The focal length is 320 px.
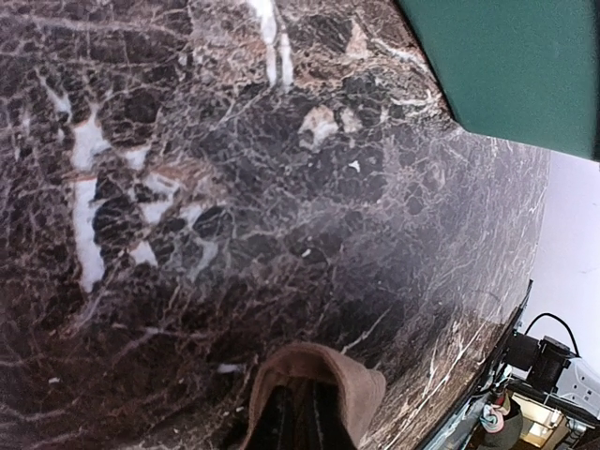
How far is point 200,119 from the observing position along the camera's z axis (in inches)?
2.91

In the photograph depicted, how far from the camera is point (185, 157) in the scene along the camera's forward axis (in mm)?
74

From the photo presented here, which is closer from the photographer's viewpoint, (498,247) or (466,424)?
(498,247)

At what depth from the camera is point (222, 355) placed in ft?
0.309

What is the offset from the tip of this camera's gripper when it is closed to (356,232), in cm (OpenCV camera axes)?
(2.2, -5.1, 2.9)

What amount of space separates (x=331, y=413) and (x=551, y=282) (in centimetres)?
76.0

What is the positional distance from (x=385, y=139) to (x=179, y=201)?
0.084 meters

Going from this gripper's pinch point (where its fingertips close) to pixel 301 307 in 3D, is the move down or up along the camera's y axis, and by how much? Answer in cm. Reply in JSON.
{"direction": "up", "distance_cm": 2.5}

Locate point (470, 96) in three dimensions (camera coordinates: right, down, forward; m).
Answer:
(0.083, -0.061, 0.126)

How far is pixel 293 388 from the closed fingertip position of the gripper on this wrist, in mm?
8

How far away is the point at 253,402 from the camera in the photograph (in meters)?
0.105

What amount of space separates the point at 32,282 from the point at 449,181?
0.188 meters

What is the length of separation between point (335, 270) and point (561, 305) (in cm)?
75.1

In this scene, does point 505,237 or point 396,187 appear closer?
point 396,187

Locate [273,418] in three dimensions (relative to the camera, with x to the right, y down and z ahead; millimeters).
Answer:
(-5, 47, 69)

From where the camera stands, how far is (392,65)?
11.4 cm

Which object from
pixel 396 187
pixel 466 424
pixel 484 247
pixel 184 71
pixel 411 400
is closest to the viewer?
pixel 184 71

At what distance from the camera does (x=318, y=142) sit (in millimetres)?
99

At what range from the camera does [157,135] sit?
0.224 feet

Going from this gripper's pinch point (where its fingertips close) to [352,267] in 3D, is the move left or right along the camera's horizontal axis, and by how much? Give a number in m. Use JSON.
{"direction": "right", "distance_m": 0.021}

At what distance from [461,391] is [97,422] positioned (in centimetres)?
43.6

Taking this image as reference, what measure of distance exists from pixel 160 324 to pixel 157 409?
3.1 centimetres

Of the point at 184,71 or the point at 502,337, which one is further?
the point at 502,337

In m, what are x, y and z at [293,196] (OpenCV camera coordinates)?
(0.001, -0.009, 0.098)

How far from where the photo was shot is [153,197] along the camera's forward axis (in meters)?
0.071

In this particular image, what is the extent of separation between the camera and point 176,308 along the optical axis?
81mm

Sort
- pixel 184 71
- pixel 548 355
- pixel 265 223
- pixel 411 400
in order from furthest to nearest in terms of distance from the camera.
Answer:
pixel 548 355, pixel 411 400, pixel 265 223, pixel 184 71
